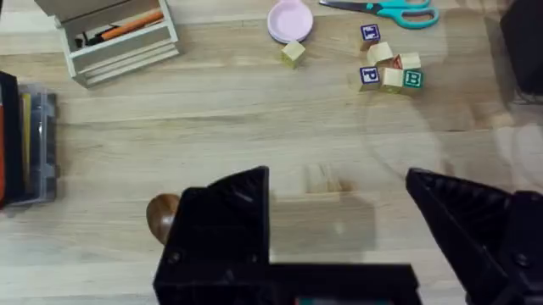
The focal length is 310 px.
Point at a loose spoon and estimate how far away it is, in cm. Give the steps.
Pixel: (162, 214)
Edge pixels: (153, 235), (167, 193)
Span in pixels = √((167 - 153)² + (235 - 193)²) = 44 px
Real span ≈ 6.5 cm
Distance = focal length × real span / span in pixels = 310 × 6.5 / 44 = 45.8 cm
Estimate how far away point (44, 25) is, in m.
0.59
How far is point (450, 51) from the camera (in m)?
0.54
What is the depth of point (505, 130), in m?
0.50
